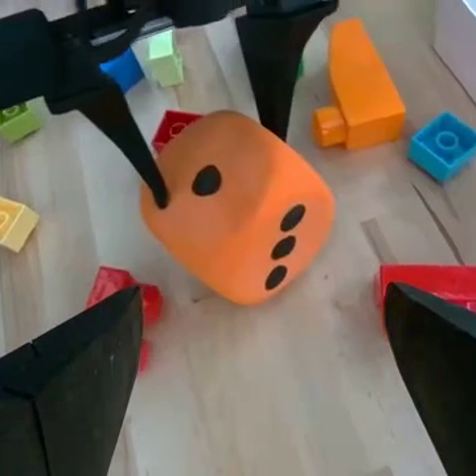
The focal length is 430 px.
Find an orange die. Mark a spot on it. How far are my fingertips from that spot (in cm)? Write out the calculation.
Where the fingertips would meet: pixel (275, 309), depth ~ 10.9 cm
Orange die: pixel (242, 225), depth ~ 20.9 cm
Forward = object depth - fingertip depth = 20.9 - 10.9 = 10.0 cm
Right of the fingertips ~ -0.6 cm
Down from the fingertips ~ -2.4 cm
Distance = sqrt(forward**2 + right**2 + down**2) = sqrt(10.0**2 + (-0.6)**2 + (-2.4)**2) = 10.3 cm
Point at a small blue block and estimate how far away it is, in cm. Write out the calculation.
Pixel: (448, 143)
Edge pixels: (424, 169), (463, 123)
Span in the image = sqrt((463 - 424)**2 + (169 - 123)**2) = 60 px
Physical span ~ 3.7 cm
Depth = focal length * physical span / span in the image = 430 * 3.7 / 60 = 26.5 cm
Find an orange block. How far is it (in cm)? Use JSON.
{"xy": [360, 123], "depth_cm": 28.0}
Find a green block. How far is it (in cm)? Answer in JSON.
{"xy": [16, 119], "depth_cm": 35.1}
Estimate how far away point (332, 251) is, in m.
0.279
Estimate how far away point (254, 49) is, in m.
0.225
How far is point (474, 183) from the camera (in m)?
0.280
